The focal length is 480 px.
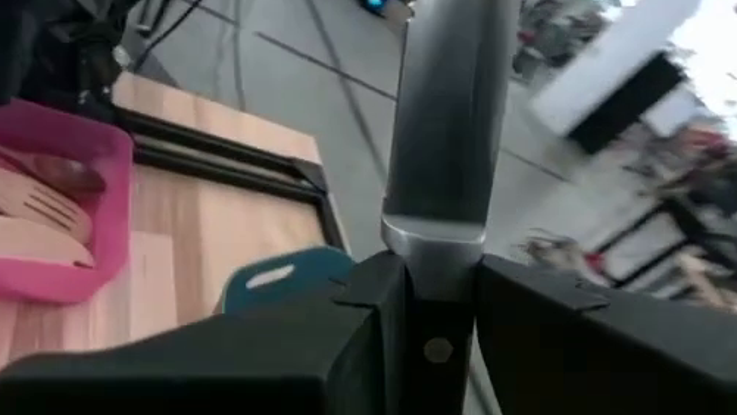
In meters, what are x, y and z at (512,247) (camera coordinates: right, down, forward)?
(1.022, 0.284, 3.325)

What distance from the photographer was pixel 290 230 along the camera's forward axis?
0.696 meters

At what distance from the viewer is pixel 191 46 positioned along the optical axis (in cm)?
255.0

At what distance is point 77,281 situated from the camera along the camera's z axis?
420mm

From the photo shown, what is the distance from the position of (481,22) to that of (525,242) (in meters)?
3.650

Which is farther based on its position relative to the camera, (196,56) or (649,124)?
(649,124)

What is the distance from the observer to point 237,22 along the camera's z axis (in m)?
3.034

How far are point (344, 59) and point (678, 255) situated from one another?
2.725m

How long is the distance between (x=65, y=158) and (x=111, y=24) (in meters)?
0.150

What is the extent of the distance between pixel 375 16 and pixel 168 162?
485.9 centimetres

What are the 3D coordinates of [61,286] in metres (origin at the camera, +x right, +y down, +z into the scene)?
(-0.259, 0.066, 0.420)

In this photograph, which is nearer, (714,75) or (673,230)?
(673,230)

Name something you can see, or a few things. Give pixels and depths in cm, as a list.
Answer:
- blade (446,116): 9.5 cm
- black-handled steel knife (452,87): 9.3 cm

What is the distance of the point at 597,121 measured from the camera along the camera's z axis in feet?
16.642

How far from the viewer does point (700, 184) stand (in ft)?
9.701

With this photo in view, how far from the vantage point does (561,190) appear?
485.1 centimetres

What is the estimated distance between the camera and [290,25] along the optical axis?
137.39 inches

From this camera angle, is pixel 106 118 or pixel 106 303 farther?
pixel 106 118
